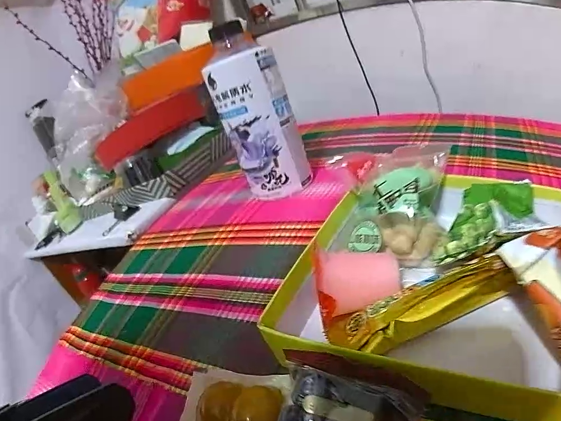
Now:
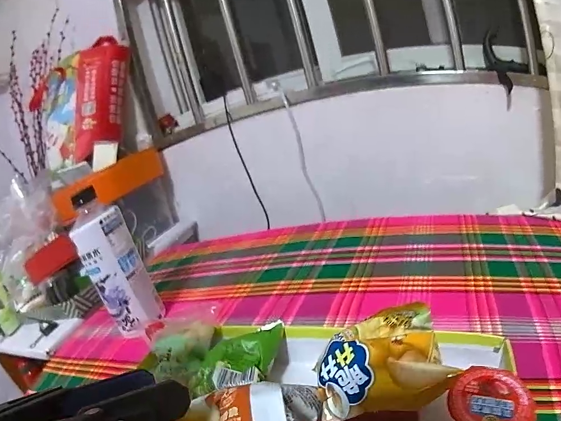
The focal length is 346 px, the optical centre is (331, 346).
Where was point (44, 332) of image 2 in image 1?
[120, 217]
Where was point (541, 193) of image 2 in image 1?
out of view
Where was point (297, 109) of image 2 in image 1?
[421, 5]
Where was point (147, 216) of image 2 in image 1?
hidden
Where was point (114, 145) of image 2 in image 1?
[206, 25]
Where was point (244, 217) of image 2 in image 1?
[353, 109]
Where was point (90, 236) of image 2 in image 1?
[239, 68]
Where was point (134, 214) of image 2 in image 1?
hidden
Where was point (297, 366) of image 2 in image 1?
hidden
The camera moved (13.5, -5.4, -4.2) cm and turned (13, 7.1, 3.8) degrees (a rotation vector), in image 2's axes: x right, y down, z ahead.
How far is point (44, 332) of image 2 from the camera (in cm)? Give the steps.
Match in image 1: (120, 217)
Lens distortion: too large to triangulate
Depth ≈ 48.6 cm
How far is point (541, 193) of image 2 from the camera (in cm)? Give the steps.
Match in image 1: out of view, so can't triangulate
Depth ≈ 53.2 cm
